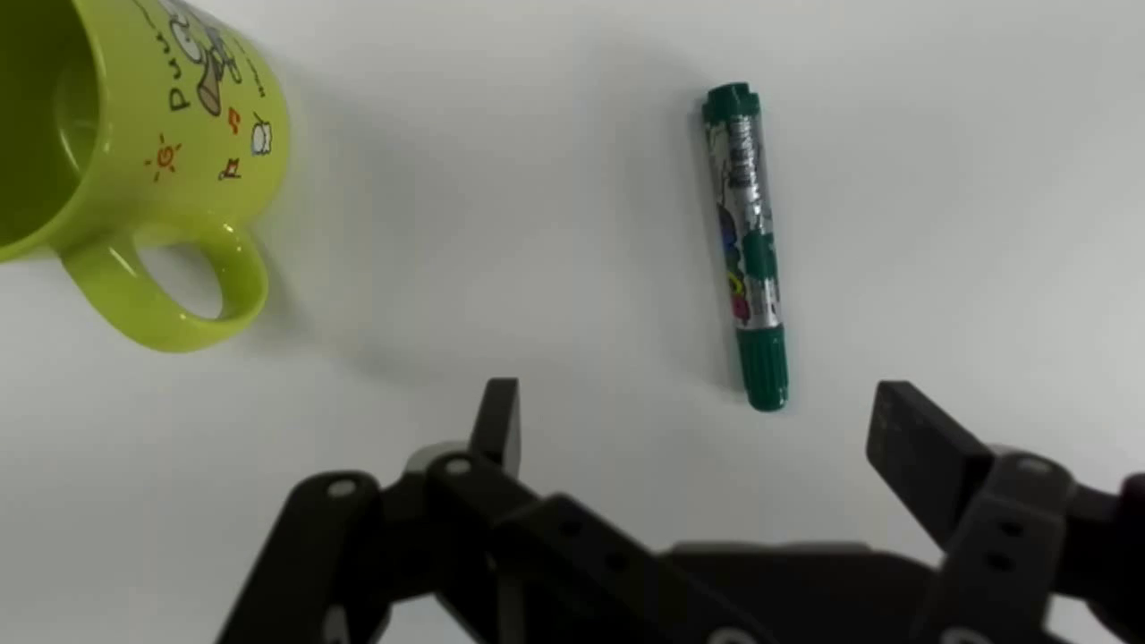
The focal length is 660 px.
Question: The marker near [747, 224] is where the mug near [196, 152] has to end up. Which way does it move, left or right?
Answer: right

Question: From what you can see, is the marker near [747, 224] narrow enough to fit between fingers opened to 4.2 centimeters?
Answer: yes

